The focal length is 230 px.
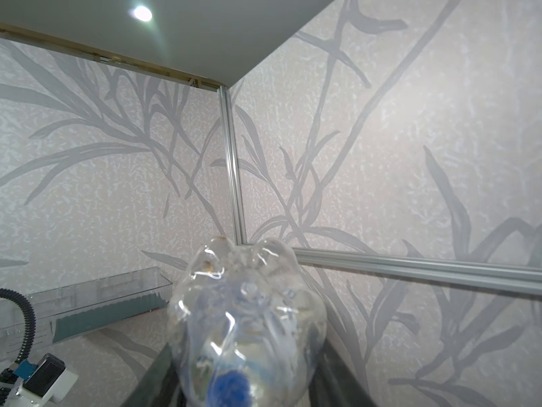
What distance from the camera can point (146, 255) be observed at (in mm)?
618

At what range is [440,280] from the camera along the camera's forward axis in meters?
0.429

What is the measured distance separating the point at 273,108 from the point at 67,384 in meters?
0.697

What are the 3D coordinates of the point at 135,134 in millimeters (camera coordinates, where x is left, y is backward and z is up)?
(392, -621, 187)

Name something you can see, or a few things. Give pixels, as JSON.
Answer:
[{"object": "bottle", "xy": [247, 317]}]

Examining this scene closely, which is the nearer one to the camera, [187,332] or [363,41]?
[187,332]

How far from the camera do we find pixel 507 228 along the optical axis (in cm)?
39.9

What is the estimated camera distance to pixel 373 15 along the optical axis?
1.620ft

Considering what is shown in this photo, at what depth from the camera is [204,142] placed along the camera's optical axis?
77.8 cm

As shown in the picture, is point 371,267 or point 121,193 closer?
point 371,267

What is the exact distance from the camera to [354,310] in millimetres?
582

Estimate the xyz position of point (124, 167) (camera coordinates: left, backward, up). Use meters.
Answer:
(0.409, -0.595, 0.094)

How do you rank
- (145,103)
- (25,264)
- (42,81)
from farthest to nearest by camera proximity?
(145,103), (42,81), (25,264)

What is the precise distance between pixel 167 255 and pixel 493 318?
0.719 m

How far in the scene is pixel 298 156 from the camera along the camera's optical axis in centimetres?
65.4

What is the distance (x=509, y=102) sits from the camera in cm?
38.6

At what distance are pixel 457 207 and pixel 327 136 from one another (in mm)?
288

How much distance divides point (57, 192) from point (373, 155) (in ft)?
2.387
